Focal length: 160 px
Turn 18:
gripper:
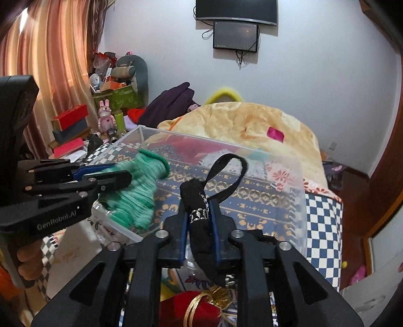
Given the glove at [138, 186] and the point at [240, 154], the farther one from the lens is the point at [240, 154].
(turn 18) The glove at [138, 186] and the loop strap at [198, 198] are eight centimetres apart.
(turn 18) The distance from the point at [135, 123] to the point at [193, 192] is one hundred six centimetres.
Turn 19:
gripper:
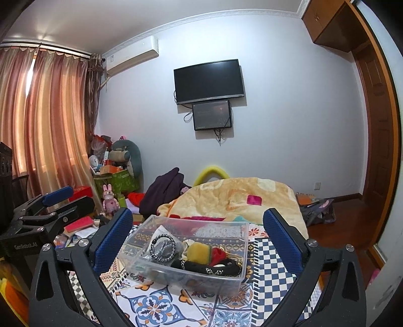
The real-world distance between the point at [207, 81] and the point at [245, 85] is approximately thirty-nine centimetres.
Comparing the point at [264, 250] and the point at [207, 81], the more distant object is the point at [207, 81].
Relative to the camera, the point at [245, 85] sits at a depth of one hundred forty-one centimetres.
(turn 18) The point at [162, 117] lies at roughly seventy-seven centimetres from the camera.
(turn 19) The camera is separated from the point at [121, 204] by one hundred eight centimetres.
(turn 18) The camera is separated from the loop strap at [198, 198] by eleven centimetres.
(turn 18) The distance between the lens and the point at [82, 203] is eight centimetres.
